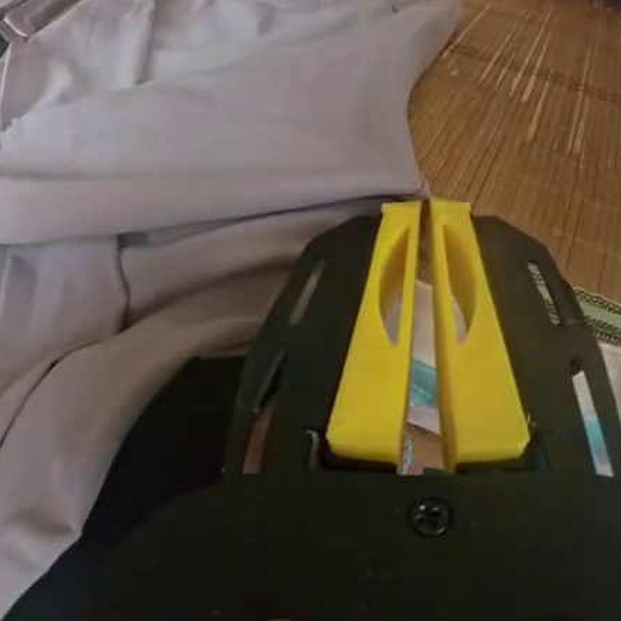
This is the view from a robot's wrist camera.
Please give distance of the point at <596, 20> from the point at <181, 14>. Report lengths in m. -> They're about 0.776 m apart.
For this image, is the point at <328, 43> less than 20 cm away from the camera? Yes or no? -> no
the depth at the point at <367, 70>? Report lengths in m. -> Maybe 0.392 m.
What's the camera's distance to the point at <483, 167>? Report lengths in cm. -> 35.6 cm or so.
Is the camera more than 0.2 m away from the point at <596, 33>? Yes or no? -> yes
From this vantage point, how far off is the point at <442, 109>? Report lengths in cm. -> Its depth is about 40.2 cm.
